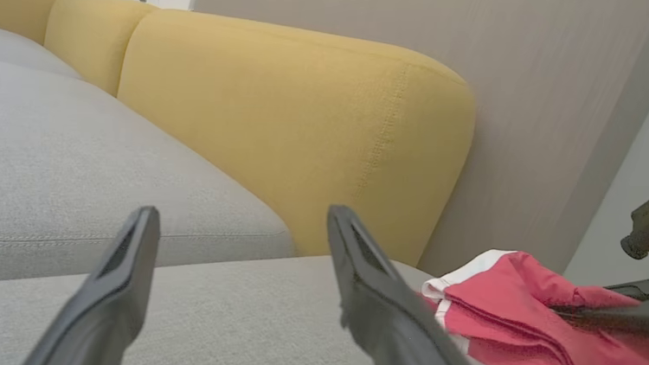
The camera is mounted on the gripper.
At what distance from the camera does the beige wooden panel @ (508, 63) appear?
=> 894 mm
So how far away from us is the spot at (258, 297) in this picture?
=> 376 mm
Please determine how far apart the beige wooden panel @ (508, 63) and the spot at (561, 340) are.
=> 693 mm
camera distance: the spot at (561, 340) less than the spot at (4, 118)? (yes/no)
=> yes
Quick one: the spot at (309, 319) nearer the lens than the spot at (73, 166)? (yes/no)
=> yes
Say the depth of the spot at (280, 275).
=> 447 mm
